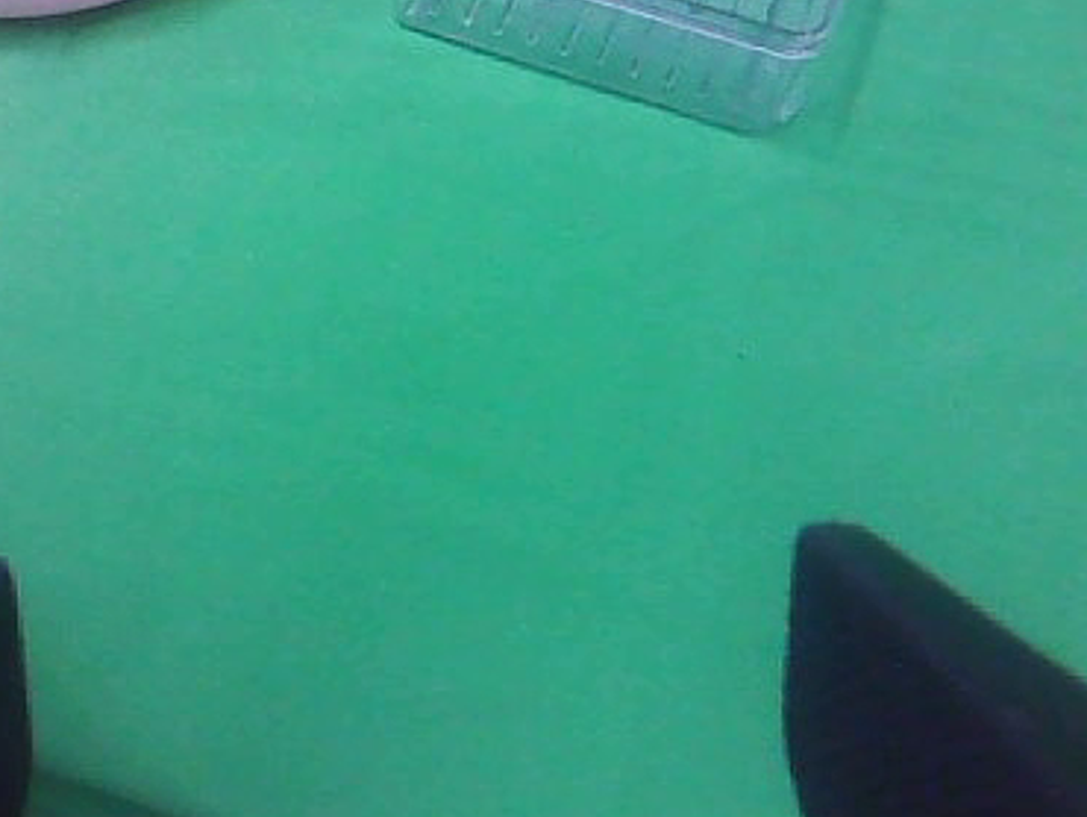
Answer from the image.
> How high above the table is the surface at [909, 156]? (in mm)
0 millimeters
